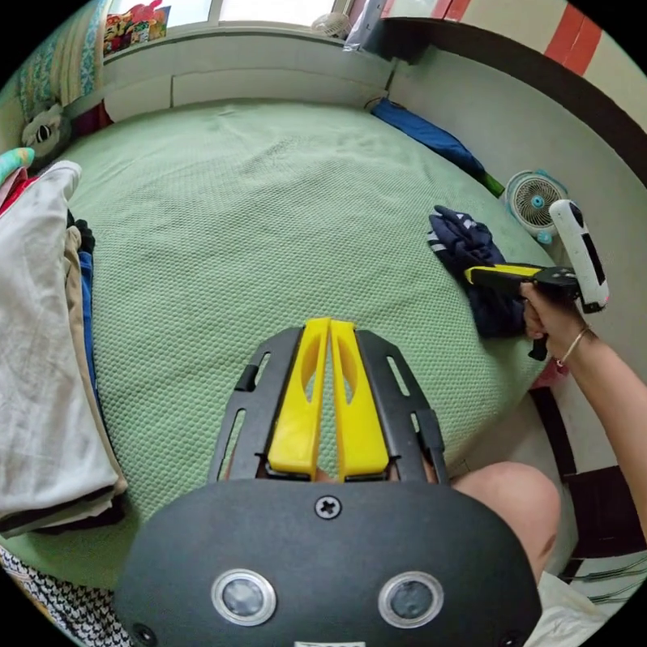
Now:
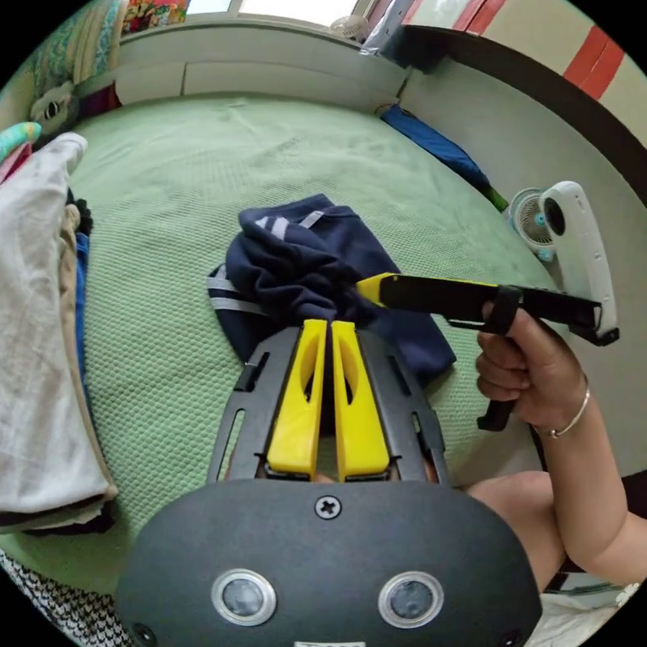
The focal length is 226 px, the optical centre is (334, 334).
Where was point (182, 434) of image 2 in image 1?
[186, 428]
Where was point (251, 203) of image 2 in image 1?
[242, 210]
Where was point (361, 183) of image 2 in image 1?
[350, 180]
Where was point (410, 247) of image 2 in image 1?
[400, 239]
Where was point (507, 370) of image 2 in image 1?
moved
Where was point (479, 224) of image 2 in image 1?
[474, 211]
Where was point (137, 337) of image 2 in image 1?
[142, 343]
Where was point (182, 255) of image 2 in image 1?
[179, 265]
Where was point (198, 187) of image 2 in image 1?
[191, 198]
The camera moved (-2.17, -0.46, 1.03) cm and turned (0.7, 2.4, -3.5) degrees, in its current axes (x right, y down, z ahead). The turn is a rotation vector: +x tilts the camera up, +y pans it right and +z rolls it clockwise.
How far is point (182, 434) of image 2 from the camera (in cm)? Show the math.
In image 1: (186, 428)
Lens distortion: too large to triangulate
Estimated depth ≈ 16.8 cm
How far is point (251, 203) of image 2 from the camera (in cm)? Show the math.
In image 1: (242, 210)
Lens distortion: too large to triangulate
Estimated depth ≈ 30.3 cm
